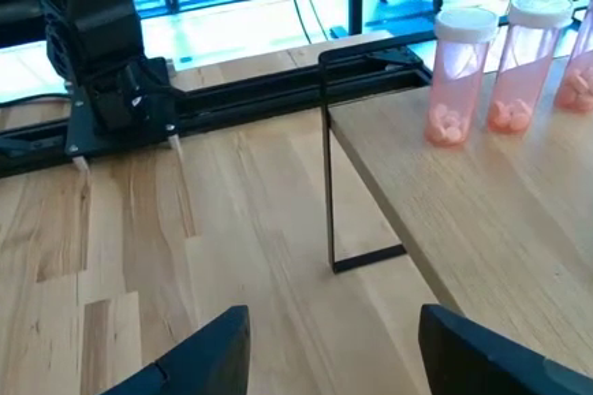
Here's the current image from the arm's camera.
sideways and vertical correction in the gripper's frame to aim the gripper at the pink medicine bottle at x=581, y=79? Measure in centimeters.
right 14.0 centimeters, then up 5.6 centimeters
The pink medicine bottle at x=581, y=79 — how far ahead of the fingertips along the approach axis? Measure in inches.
6.2 inches
